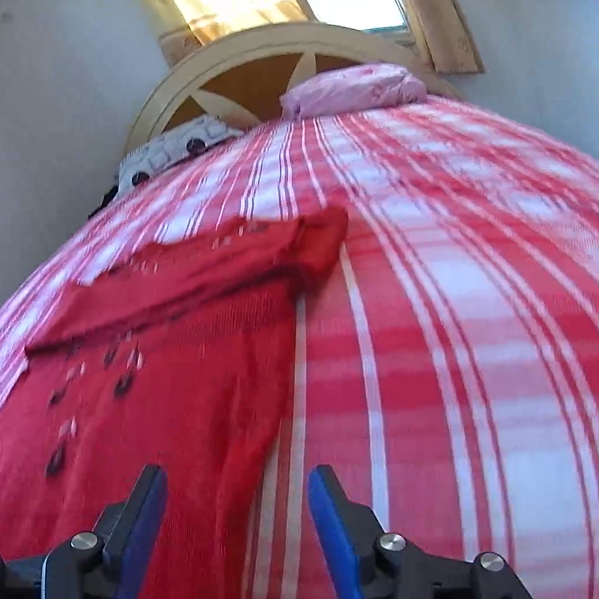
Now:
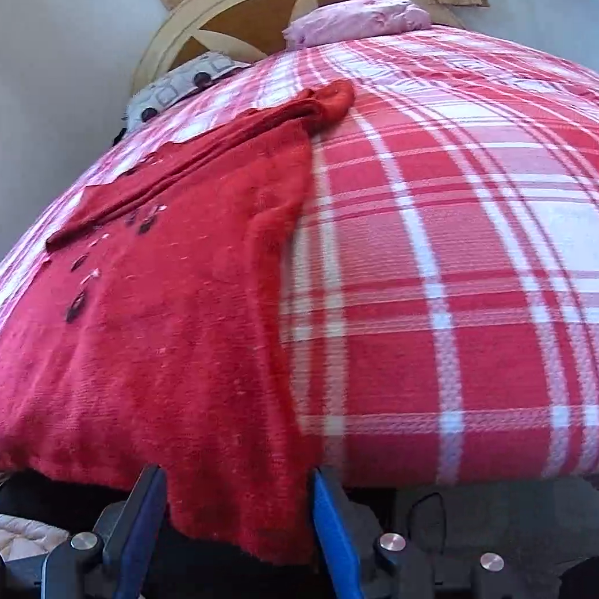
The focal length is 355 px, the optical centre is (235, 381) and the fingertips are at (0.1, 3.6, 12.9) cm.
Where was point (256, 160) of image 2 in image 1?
[237, 337]
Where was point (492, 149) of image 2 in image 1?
[483, 365]
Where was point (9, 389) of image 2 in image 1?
out of view
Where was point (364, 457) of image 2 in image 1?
out of view
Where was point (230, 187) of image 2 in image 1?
[209, 372]
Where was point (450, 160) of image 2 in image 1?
[437, 385]
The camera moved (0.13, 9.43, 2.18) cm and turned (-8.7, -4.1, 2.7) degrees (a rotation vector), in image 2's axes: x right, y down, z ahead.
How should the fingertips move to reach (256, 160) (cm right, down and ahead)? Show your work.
Same point in image 1: (237, 337)
Lens distortion: too large to triangulate
Depth ≈ 23.0 cm
Right of the camera ≈ 1.6 cm
Down from the camera ≈ -16.8 cm
From the fingertips = (right, down, depth) - fingertips = (1.6, -16.8, 23.0) - (0.1, 3.6, 12.9) = (1.5, -20.4, 10.1) cm
Between the fingers? no
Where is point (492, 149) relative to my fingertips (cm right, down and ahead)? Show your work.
Same point in image 1: (483, 365)
Lens distortion: too large to triangulate
Depth ≈ 13.3 cm
Right of the camera ≈ 15.3 cm
Down from the camera ≈ -13.8 cm
From the fingertips = (right, down, depth) - fingertips = (15.3, -13.8, 13.3) - (0.1, 3.6, 12.9) = (15.2, -17.4, 0.4) cm
Between the fingers? no
